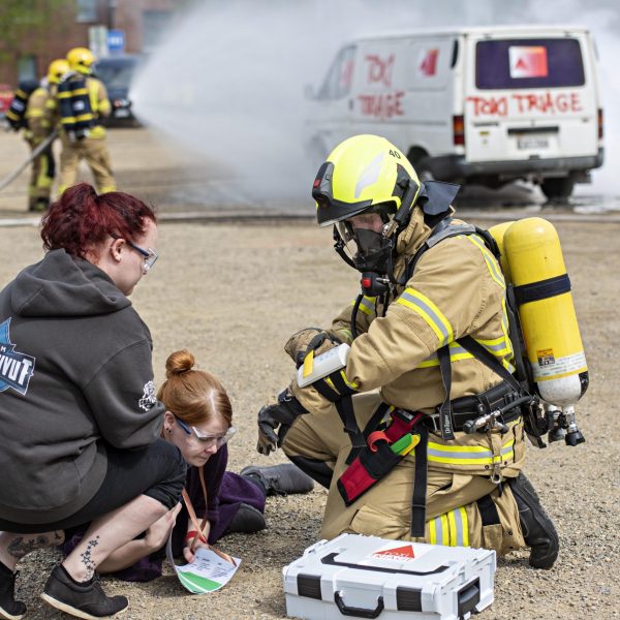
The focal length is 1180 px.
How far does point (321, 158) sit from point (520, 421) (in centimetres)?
1126

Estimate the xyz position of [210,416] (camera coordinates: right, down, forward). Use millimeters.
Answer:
(-334, 358, 3961)

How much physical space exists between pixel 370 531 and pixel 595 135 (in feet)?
32.5

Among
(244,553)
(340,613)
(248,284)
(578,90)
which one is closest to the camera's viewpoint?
(340,613)

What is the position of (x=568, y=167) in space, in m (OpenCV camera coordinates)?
(2.82, -1.55, 12.89)

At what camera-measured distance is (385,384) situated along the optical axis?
152 inches

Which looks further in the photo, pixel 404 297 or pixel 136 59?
pixel 136 59

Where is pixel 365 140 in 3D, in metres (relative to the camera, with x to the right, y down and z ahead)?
(0.18, -0.56, 3.89)

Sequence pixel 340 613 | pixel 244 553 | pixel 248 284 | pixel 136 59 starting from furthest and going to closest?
pixel 136 59, pixel 248 284, pixel 244 553, pixel 340 613

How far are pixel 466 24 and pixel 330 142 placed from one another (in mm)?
11880

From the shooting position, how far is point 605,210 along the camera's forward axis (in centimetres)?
1291

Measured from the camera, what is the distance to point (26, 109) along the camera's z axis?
1469cm

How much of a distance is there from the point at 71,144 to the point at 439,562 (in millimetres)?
10488

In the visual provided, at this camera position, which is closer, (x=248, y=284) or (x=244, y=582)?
(x=244, y=582)

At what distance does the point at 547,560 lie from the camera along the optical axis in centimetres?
396

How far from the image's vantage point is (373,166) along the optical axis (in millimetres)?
3803

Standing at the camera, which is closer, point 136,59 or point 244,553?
point 244,553

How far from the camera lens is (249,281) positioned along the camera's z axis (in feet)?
30.7

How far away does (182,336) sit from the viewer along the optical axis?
7578 millimetres

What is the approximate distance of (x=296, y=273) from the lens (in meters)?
9.58

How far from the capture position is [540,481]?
488 centimetres

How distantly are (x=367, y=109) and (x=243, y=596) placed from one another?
1044 cm

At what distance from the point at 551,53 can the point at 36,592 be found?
9.97 metres
